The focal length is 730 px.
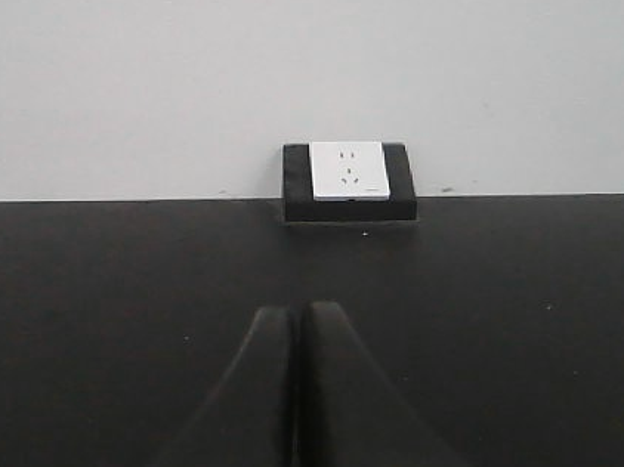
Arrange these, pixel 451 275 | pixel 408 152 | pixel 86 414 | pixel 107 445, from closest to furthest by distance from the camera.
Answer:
pixel 107 445, pixel 86 414, pixel 451 275, pixel 408 152

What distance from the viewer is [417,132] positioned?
34.38 inches

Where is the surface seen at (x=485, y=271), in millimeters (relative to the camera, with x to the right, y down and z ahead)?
(161, 34, 688)

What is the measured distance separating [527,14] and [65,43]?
20.67 inches

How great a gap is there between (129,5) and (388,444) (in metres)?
0.792

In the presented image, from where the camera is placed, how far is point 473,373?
520 mm

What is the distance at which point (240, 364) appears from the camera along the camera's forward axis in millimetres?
95

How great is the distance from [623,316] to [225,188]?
465 millimetres

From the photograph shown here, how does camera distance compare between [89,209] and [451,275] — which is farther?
[89,209]

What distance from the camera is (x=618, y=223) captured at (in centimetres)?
81.2

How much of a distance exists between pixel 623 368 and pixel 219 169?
50.4 centimetres

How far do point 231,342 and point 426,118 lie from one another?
1.407 feet

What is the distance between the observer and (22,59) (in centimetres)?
80.5

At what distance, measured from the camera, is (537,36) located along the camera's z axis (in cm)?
84.1

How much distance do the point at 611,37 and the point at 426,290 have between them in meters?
0.424

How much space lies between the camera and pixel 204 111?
2.769 ft

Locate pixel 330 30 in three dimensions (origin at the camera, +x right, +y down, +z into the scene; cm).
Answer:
(2.2, -23.3, 82.1)

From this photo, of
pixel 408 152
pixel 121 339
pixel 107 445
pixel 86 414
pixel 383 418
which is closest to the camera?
pixel 383 418

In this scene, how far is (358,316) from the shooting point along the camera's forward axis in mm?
596

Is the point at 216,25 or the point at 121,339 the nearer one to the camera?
the point at 121,339

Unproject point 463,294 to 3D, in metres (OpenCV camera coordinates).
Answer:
(0.130, 0.052, 0.638)

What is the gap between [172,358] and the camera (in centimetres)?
53.2

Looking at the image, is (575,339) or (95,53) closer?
(575,339)
